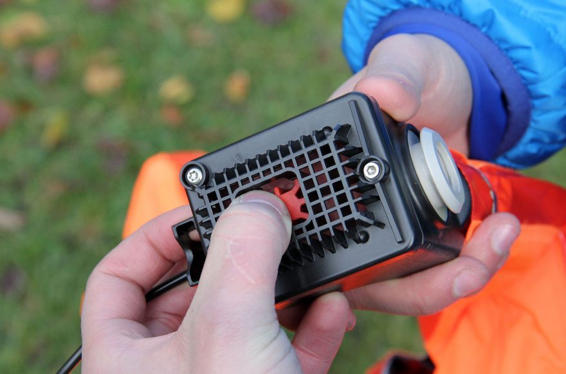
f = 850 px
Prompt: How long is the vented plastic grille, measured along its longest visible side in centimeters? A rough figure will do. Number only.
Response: 5

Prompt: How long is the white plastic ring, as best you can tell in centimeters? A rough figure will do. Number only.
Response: 3

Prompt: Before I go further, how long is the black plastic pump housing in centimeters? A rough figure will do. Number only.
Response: 9

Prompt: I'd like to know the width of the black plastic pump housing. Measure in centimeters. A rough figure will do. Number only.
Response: 6

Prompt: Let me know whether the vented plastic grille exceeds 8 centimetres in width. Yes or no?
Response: No

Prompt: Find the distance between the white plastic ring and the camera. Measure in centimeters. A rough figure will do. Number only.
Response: 26

